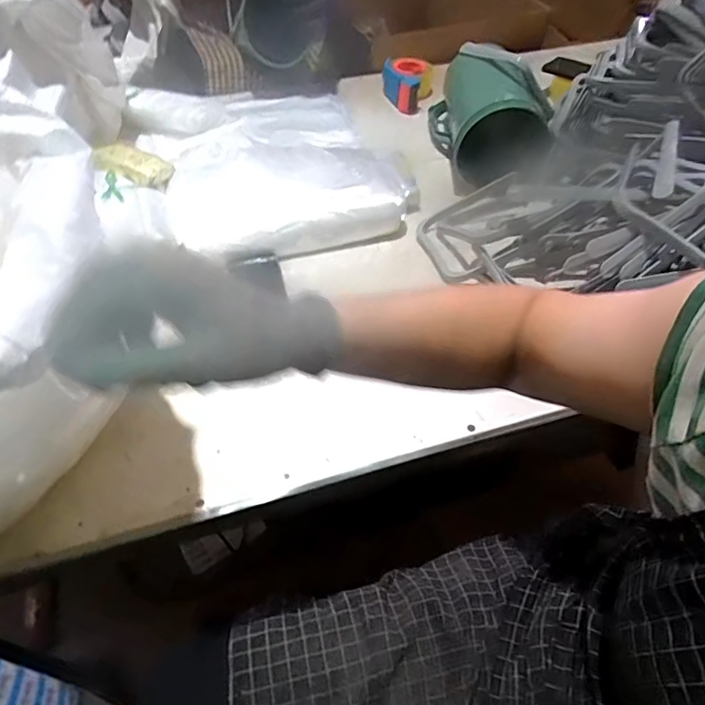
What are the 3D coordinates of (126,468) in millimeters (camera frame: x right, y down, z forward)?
(-252, 130, 562)

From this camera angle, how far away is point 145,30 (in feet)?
4.73

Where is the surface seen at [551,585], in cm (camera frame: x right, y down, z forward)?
(17.8, 20.8, 44.9)

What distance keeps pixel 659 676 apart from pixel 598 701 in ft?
0.33

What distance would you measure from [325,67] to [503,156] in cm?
54.7

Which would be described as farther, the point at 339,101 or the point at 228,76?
the point at 228,76

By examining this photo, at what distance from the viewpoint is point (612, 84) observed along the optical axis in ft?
2.59

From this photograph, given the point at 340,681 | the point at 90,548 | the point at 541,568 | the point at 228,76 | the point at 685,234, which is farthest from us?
the point at 228,76

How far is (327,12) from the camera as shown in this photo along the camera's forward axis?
3.414 feet

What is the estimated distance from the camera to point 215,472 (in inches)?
22.42

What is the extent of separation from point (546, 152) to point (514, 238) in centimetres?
24.3

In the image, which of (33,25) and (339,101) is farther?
(339,101)

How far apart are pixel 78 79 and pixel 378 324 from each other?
786 mm

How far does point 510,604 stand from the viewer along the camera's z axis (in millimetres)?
451

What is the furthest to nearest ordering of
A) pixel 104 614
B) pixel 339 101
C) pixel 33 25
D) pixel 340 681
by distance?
pixel 339 101
pixel 104 614
pixel 33 25
pixel 340 681

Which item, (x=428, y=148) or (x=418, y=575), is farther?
(x=428, y=148)

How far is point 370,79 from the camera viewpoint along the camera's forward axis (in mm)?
1195

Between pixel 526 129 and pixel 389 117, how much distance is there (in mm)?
368

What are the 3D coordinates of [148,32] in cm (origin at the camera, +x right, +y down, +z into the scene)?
(-58.7, -92.0, 144.5)

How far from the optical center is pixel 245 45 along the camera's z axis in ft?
3.72

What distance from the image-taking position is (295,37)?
1092 millimetres

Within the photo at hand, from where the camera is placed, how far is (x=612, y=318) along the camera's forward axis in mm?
350

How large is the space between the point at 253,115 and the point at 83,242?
796 millimetres
